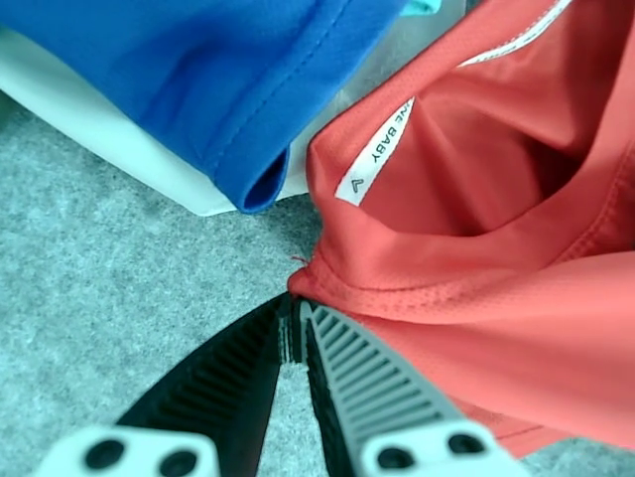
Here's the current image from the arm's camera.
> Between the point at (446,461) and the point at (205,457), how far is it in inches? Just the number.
1.5
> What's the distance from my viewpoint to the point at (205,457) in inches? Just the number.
2.8
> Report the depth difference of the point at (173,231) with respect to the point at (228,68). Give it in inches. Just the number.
1.6
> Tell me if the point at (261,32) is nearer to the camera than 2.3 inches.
No.
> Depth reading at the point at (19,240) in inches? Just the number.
5.6
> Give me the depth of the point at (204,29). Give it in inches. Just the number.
4.1
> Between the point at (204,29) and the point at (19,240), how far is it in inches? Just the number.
3.6
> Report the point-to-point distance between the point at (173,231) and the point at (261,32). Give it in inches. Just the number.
2.8
